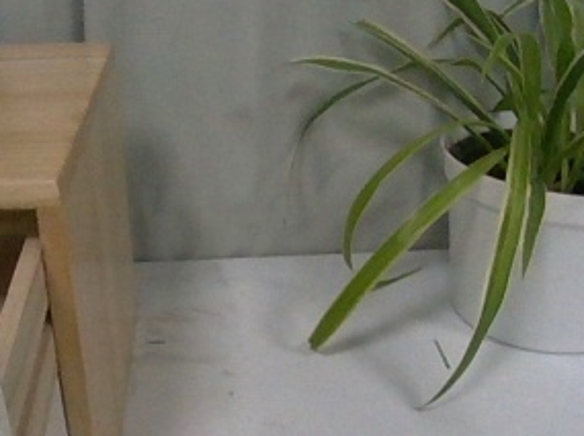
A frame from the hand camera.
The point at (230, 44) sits 62.9 cm from the camera.
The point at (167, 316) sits 63.4 cm from the camera.
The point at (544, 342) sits 59.0 cm from the camera.
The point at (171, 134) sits 65.8 cm from the camera.
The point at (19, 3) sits 58.1 cm from the camera.
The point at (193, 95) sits 64.4 cm from the camera.
